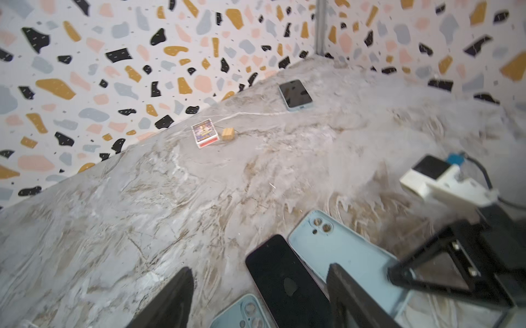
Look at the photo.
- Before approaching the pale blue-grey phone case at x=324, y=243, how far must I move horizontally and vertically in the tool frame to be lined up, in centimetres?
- It's 10.2 centimetres to the right and 13.1 centimetres down.
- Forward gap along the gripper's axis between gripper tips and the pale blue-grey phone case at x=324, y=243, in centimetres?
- Still 14.6 centimetres.
